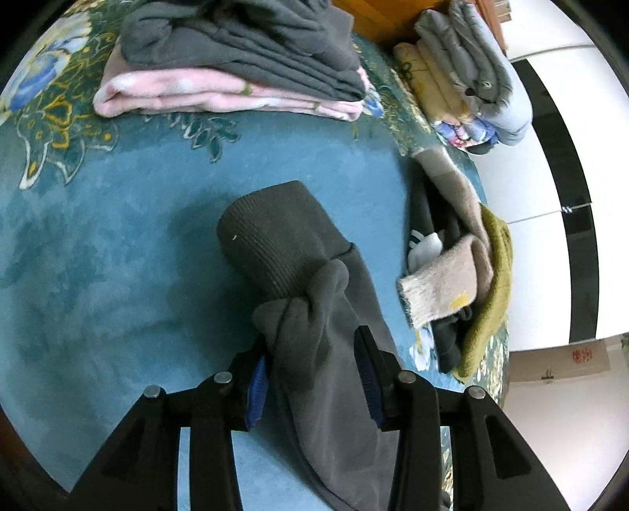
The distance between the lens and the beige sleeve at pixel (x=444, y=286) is 32 cm.
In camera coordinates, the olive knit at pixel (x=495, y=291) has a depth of 33 cm.
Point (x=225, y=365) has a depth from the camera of 16 cm.
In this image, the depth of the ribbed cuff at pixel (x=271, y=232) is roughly 14 cm.
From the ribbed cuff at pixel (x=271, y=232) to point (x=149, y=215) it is 9 cm.
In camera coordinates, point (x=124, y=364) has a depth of 11 cm.
